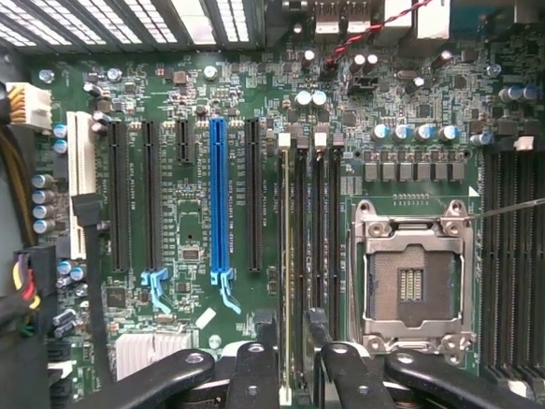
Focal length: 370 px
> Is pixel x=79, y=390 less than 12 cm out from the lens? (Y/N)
N
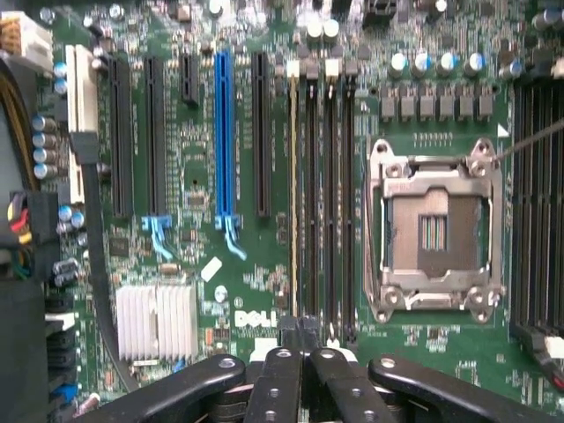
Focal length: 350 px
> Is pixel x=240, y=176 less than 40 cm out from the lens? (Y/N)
Y
